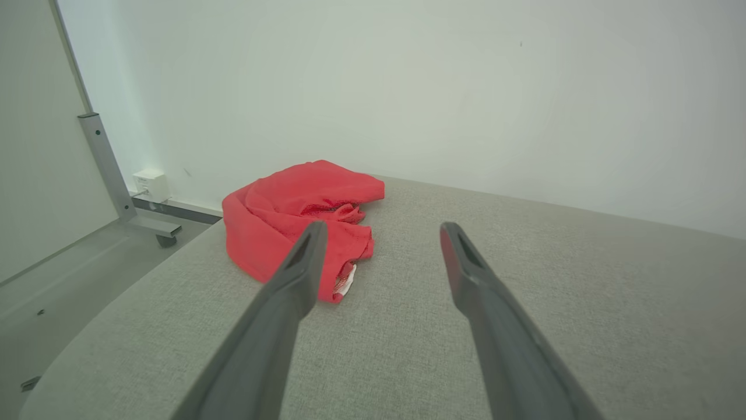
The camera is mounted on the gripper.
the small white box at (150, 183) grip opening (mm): 97
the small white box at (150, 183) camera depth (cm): 87.2
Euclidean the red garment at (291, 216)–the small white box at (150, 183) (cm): 82.0
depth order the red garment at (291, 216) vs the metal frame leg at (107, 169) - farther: metal frame leg
